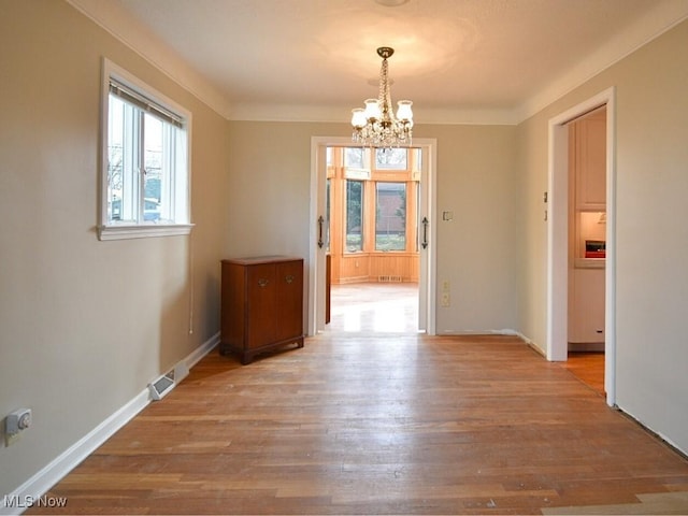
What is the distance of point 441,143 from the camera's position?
14.8 feet

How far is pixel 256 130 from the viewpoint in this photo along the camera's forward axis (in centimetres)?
445

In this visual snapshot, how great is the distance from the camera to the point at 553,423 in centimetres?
253

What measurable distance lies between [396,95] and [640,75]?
6.48 ft

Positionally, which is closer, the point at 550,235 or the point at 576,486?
the point at 576,486

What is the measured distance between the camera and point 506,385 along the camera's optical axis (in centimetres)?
314

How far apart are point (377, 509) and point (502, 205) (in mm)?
3611

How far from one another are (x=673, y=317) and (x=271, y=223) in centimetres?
348

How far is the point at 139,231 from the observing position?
2.63 m

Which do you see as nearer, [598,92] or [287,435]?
[287,435]

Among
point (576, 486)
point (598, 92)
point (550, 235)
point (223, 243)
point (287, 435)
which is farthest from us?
point (223, 243)

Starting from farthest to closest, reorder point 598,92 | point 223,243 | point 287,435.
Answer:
point 223,243
point 598,92
point 287,435

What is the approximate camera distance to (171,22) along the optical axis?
2.59m

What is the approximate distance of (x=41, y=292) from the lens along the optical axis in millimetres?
1837

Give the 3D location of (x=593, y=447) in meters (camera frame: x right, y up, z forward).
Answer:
(1.34, -1.02, 2.24)

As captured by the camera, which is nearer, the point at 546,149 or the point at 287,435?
the point at 287,435

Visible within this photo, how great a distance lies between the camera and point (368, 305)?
6504 millimetres

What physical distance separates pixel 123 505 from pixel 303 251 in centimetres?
303

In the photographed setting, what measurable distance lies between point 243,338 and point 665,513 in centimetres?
295

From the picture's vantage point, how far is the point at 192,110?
350cm

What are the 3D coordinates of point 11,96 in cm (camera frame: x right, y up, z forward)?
(-132, 64, 165)

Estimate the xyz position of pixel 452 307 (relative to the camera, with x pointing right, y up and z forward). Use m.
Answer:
(1.19, -0.55, 4.62)

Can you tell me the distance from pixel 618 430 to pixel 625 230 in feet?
4.00
